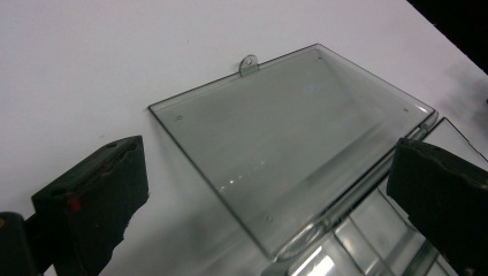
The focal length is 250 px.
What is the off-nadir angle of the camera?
~32°
